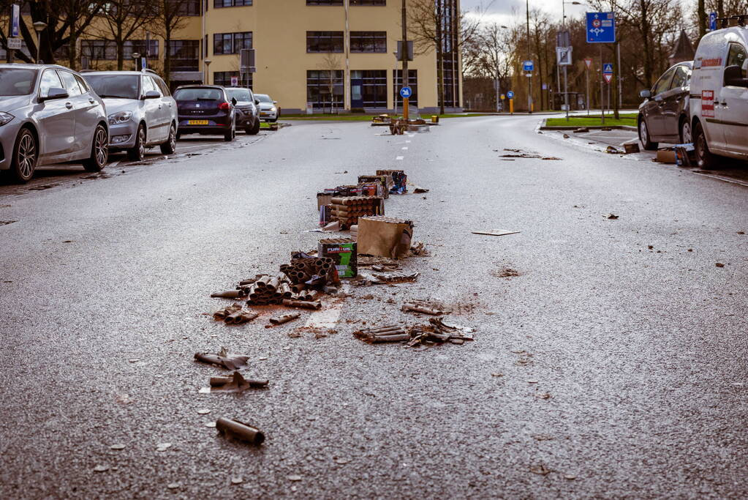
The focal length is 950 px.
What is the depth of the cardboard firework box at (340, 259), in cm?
627.3
